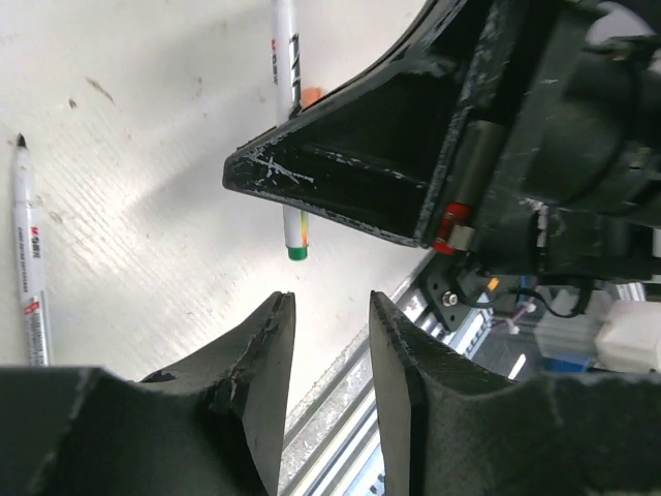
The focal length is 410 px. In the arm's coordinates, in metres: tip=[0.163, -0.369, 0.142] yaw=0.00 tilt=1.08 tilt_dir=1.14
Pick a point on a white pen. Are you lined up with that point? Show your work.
White pen: at (31, 262)
Going straight down, the gripper lands at: (208, 288)
Error right in the image ~ -0.090 m
Error up in the image ~ 0.014 m
Image right, in the arm's axes = (cos(yaw), sin(yaw)) = (cos(0.00), sin(0.00)) = (1.000, 0.000)
Image up, in the arm's axes = (-sin(yaw), cos(yaw)) = (0.000, 1.000)
Move = error right * image right + error up * image up = -0.090 * (1.000, 0.000) + 0.014 * (0.000, 1.000) = (-0.090, 0.014) m
Target = tip + move = (0.163, -0.369) + (-0.090, 0.014) = (0.073, -0.355) m
Distance to move = sqrt((-0.090)**2 + 0.014**2) = 0.091 m
Lined up (within 0.02 m)? 0.091 >= 0.02, so no
